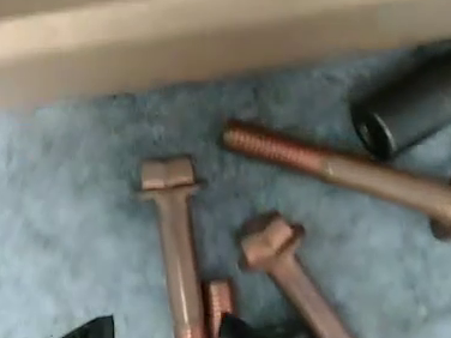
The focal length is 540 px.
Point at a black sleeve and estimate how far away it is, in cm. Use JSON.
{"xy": [431, 90], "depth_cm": 13.8}
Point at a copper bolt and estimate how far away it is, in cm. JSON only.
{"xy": [179, 278], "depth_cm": 15.2}
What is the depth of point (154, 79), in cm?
13.7
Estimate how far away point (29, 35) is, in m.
0.086
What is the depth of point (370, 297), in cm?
16.2
